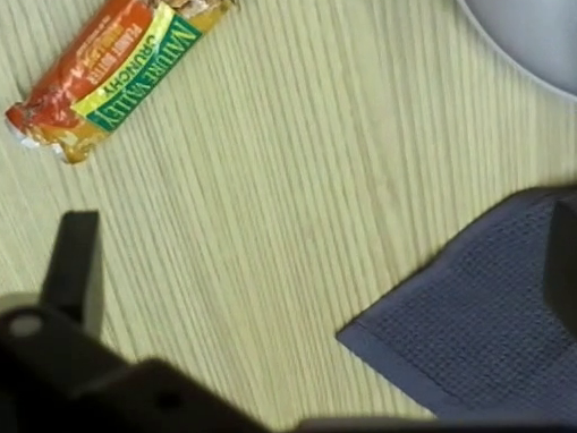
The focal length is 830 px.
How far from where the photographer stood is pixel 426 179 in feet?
1.447

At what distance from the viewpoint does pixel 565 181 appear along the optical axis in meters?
0.450

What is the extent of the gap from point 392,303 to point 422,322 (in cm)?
2.1

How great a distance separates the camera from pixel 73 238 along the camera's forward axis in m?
0.141

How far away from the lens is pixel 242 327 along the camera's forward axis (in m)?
0.480

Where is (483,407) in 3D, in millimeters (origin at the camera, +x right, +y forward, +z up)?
(110, 513, -110)

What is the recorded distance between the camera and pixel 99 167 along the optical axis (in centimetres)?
41.7

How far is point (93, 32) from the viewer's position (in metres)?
0.360

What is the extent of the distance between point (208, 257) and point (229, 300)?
0.103 feet

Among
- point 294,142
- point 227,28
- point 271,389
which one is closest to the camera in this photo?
point 227,28

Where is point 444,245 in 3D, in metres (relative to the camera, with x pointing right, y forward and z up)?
(0.082, 0.463, -0.015)

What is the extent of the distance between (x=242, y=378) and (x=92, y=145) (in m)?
0.182

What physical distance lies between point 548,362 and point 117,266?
0.812 feet

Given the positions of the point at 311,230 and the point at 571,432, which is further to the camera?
the point at 311,230

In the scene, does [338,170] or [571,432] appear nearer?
[571,432]

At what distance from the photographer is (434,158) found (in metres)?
0.434

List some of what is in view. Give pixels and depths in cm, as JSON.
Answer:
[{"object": "dark grey cloth", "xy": [480, 303], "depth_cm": 47.9}]

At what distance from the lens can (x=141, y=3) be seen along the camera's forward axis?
0.353 meters
